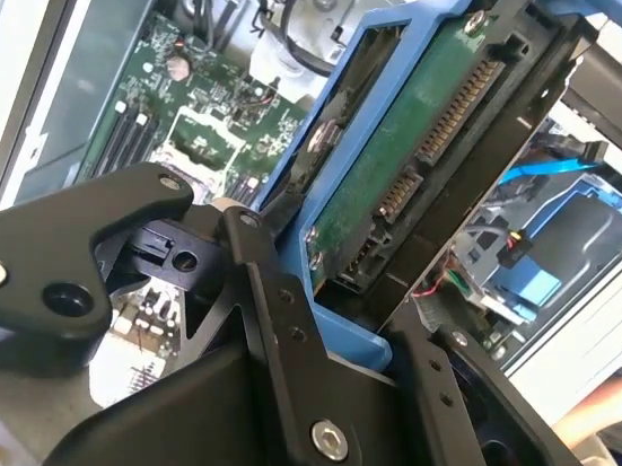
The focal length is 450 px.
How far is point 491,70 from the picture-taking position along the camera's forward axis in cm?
10.6

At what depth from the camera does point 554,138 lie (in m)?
0.309

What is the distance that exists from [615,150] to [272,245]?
0.289m

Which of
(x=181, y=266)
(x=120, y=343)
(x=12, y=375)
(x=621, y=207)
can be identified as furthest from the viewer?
(x=120, y=343)

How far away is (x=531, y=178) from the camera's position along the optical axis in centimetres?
35.7

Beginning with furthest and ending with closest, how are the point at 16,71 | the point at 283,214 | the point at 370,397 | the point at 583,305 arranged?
the point at 583,305
the point at 16,71
the point at 283,214
the point at 370,397

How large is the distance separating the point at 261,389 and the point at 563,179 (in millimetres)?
326

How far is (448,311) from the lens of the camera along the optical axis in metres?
0.455

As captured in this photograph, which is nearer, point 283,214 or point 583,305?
point 283,214

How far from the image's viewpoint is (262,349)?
0.078m

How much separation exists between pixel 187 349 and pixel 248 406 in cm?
3.5

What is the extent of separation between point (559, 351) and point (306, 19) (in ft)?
1.736

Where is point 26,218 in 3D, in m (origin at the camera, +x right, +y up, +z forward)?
(-0.051, 0.003, 0.079)

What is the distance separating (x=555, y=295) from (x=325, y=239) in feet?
1.039

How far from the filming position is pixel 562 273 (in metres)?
0.377

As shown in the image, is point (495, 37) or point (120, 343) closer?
point (495, 37)

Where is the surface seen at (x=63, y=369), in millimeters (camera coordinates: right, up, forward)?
(-38, -21, 67)

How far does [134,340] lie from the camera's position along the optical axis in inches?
19.34

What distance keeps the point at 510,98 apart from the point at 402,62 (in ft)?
0.117

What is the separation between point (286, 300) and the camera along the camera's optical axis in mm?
93

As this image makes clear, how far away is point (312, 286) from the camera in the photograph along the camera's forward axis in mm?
124

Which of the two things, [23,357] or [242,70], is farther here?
[242,70]

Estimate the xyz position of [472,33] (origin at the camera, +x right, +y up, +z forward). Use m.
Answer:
(0.040, 0.050, 0.112)
